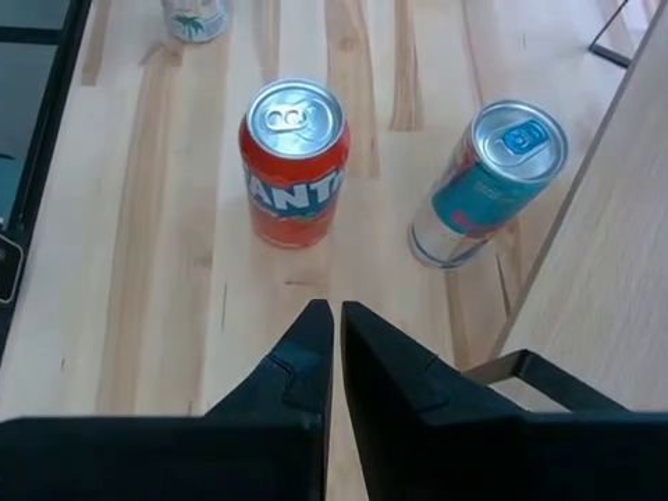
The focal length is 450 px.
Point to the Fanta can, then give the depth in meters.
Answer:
(294, 160), 0.242 meters

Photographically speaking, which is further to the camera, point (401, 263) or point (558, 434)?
point (401, 263)

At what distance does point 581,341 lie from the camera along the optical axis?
7.62 inches

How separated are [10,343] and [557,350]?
0.340 meters

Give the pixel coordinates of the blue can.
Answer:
[486,183]

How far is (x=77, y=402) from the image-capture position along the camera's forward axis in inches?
11.57

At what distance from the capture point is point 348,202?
37.1 centimetres

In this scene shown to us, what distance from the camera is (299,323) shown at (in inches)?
3.59

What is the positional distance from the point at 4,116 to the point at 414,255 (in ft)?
5.029

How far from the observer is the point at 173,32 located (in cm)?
41.0

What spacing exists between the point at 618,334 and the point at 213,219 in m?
0.272

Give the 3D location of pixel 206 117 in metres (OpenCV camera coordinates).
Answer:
(-0.112, -0.117, 0.388)

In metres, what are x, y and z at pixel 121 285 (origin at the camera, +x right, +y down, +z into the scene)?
(-0.158, 0.026, 0.326)

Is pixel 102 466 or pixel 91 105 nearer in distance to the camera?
pixel 102 466

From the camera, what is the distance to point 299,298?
33.7 cm

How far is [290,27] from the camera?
0.436 metres

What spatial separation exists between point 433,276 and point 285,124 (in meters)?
0.173

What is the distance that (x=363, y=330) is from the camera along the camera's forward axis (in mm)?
87

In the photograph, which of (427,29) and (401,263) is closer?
(401,263)
